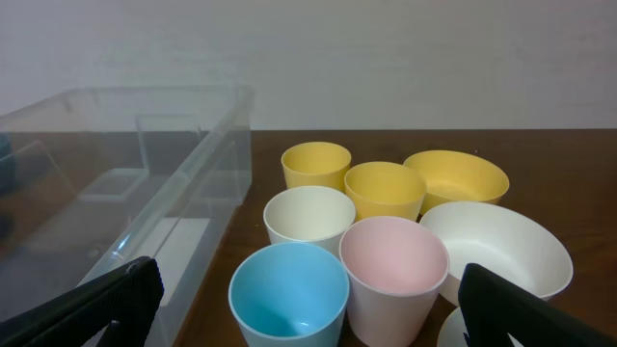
<question>If the photo were rotated 180 degrees, which side of the light blue cup seen at (290, 293) would the pink cup seen at (394, 276) be on, left or right?
A. left B. right</question>
<answer>A</answer>
<question>To drag the light blue cup seen at (290, 293) away from the pink cup seen at (394, 276), should I pull it rightward in the picture?
A. yes B. no</question>
<answer>B</answer>
